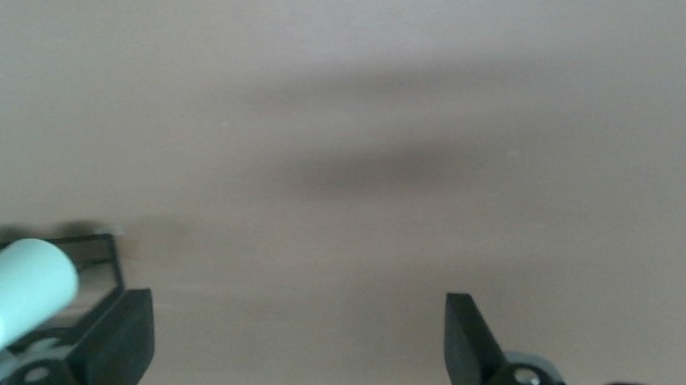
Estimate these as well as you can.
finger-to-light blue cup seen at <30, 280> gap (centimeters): 36.9
